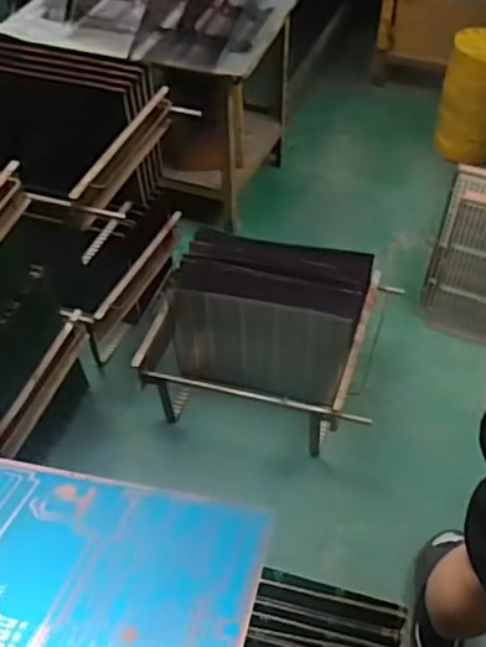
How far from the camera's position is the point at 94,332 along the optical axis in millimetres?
1574

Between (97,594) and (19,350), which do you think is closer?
(97,594)

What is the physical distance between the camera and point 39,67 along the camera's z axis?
1.567 m

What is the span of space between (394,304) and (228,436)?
22.90 inches

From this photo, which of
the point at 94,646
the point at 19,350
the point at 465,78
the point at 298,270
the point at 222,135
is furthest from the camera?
the point at 465,78

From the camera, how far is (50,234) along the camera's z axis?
1413 mm

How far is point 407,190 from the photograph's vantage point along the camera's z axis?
2088mm

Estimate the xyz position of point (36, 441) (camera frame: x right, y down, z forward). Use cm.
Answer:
(-44.2, 25.7, 151.0)

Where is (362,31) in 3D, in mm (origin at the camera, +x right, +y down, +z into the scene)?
(450, -1081, 2678)

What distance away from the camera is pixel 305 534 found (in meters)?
1.416

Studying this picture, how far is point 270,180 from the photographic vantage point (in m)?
2.152

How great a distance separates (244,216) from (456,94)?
0.704m

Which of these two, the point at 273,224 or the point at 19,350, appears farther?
the point at 273,224

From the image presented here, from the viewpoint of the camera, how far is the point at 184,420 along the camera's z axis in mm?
1566

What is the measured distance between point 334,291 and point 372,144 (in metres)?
0.964

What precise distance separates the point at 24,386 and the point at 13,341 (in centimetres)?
10.6

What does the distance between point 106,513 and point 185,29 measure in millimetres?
1390

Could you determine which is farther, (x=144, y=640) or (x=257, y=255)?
(x=257, y=255)

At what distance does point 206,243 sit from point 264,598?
32.18 inches

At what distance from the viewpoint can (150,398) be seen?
5.225 feet

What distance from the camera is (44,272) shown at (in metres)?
1.356

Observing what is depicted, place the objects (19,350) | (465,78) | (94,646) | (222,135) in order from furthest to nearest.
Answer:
(465,78) > (222,135) > (19,350) > (94,646)

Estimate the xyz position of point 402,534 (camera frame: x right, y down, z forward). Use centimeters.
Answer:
(31.9, 42.3, 135.1)
